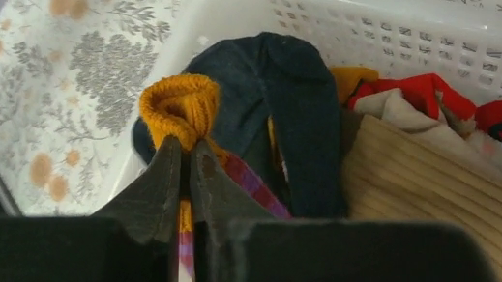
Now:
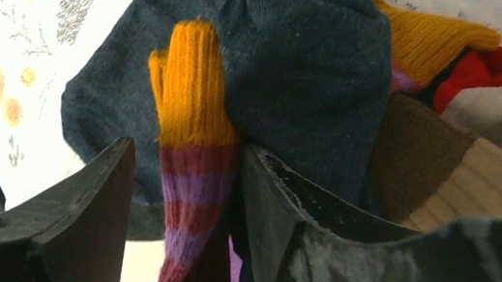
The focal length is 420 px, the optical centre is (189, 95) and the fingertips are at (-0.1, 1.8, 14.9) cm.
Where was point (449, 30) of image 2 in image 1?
[353, 72]
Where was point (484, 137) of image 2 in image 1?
[372, 118]
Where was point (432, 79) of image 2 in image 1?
[347, 98]
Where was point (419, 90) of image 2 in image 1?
[343, 103]
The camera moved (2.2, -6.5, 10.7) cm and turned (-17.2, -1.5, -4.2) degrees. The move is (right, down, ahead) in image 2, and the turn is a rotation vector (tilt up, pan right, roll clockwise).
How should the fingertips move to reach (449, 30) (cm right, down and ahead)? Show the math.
In image 1: (353, 72)
Lens distortion: small
Without the rotation = (353, 72) rotated by (17.2, 1.5, 4.2) degrees = (382, -48)
Parallax in y = -48 − 30 = -78 px
Pixels from centre = -48 − 95 = -143 px
Depth = (focal length × move down − pixels from centre × move ahead) / parallax = (420 × (-6.5) − (-143) × 10.7) / (-78) = (-2730 − (-1530.1)) / (-78) = -1199.9 / (-78) = 15.4 cm
Right of the camera = (x − centre x) × depth / focal length = (449 − 189) × 15.4 / 420 = 9.5 cm
Down from the camera = (y − centre y) × depth / focal length = (30 − 95) × 15.4 / 420 = -2.4 cm
From the fingertips = (right, down, depth) − fingertips = (9.5, -2.4, 15.4) − (-0.1, 1.8, 14.9) = (9.6, -4.2, 0.5) cm
If I closed now, would that point be between the fingertips? no
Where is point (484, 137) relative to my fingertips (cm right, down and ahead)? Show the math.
In image 1: (372, 118)
Lens distortion: small
Without the rotation = (372, 118) rotated by (17.2, 1.5, 4.2) degrees = (392, 4)
Parallax in y = 4 − 137 = -133 px
Pixels from centre = 4 − 95 = -91 px
Depth = (focal length × move down − pixels from centre × move ahead) / parallax = (420 × (-6.5) − (-91) × 10.7) / (-133) = (-2730 − (-973.7)) / (-133) = -1756.3 / (-133) = 13.2 cm
Right of the camera = (x − centre x) × depth / focal length = (484 − 189) × 13.2 / 420 = 9.3 cm
Down from the camera = (y − centre y) × depth / focal length = (137 − 95) × 13.2 / 420 = 1.3 cm
From the fingertips = (right, down, depth) − fingertips = (9.3, 1.3, 13.2) − (-0.1, 1.8, 14.9) = (9.4, -0.5, -1.7) cm
If I closed now, would that point be between the fingertips? no
